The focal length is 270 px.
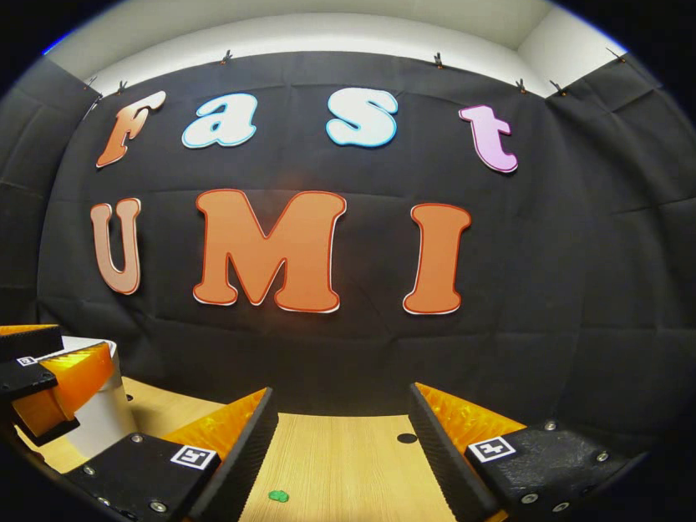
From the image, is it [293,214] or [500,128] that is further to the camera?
[500,128]

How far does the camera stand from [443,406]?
0.348 ft

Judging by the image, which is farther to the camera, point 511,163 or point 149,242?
point 511,163

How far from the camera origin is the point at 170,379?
0.605 meters

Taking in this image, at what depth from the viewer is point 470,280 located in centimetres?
63.6

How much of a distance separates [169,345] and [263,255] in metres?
0.416

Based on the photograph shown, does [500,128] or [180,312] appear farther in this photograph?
[500,128]

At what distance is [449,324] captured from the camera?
635mm

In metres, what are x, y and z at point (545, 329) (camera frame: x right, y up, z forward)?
(0.631, -0.236, 0.654)

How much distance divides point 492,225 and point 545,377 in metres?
0.640

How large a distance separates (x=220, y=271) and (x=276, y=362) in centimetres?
29.1

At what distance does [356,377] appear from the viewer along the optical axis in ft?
2.083

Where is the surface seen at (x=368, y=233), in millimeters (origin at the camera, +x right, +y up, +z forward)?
(48, 72, 607)

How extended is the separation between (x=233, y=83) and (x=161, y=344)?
0.932 metres

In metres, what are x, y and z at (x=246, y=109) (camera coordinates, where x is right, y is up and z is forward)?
(-0.281, 0.498, 0.614)

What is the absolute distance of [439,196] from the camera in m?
0.629

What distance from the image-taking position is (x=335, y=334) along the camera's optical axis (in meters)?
0.612

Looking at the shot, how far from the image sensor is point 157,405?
0.519 meters

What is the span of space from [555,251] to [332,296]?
2.311ft

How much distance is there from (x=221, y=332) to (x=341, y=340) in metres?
0.301

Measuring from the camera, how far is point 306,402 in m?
0.642
